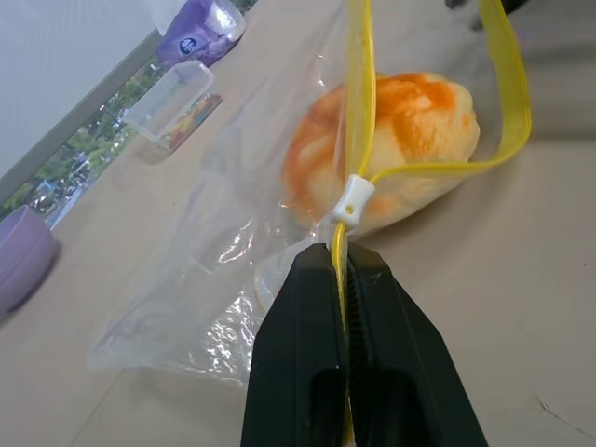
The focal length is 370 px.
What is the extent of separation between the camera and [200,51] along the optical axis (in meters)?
0.51

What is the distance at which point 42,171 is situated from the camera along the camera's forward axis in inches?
23.87

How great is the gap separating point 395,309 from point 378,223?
0.239ft

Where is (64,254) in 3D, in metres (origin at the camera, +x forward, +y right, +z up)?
(0.367, -0.238, -0.031)

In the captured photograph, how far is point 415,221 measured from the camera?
0.15 m

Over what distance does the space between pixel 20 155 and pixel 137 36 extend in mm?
282

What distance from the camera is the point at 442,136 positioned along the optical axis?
5.17 inches

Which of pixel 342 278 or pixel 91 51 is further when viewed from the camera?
pixel 91 51

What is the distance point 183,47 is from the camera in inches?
20.04

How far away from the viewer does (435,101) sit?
0.447 ft

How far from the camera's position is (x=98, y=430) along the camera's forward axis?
0.17m

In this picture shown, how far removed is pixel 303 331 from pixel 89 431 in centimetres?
16.8

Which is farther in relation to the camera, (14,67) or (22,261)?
(14,67)

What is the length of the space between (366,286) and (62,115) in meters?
0.69

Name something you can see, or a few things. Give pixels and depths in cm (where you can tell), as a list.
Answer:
- clear plastic bag (215, 252)
- little white slider (348, 197): 9.0 cm
- yellow zip strip (358, 112)

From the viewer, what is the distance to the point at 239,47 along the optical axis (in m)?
0.50

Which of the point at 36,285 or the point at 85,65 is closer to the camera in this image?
the point at 36,285

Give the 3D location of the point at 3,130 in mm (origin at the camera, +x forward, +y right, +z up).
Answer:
(556, -457, 144)
